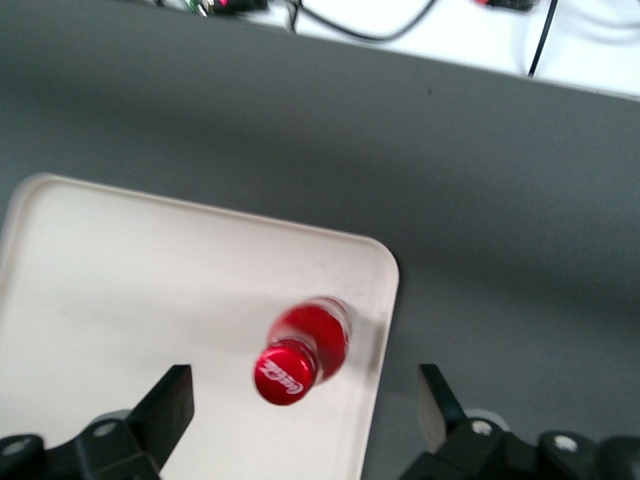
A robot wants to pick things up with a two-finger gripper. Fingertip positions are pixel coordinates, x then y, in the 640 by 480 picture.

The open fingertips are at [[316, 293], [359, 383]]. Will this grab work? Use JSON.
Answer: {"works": false, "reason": "misses"}

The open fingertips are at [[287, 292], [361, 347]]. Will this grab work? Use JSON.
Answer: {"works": false, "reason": "misses"}

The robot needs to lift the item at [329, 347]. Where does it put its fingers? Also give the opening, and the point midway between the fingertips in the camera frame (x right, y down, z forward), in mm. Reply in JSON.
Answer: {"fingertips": [[264, 324], [337, 380]], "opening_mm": 56, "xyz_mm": [-14, 68, 235]}

